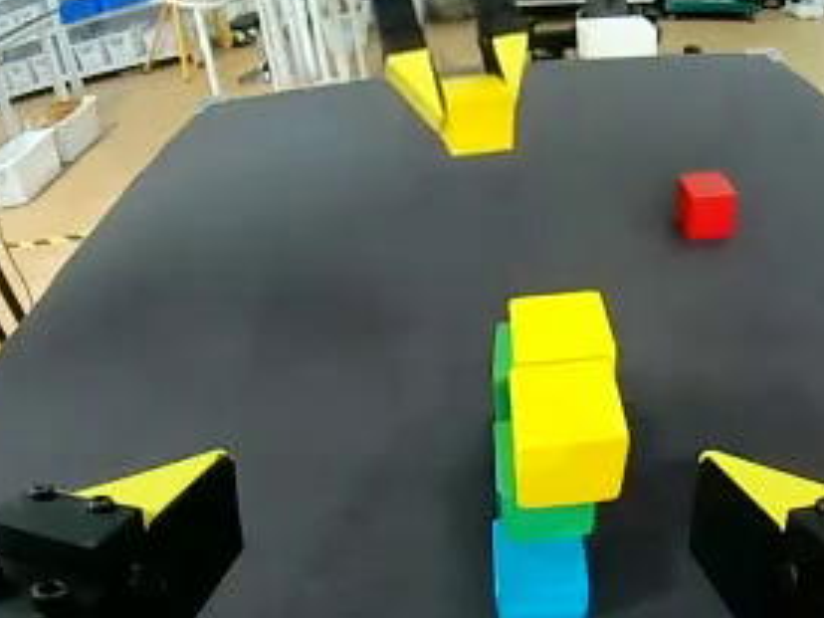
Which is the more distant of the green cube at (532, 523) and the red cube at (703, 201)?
the red cube
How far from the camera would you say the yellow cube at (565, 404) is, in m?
0.166 m
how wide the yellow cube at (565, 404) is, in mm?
29 mm
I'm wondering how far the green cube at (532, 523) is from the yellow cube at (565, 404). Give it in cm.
5.0 cm
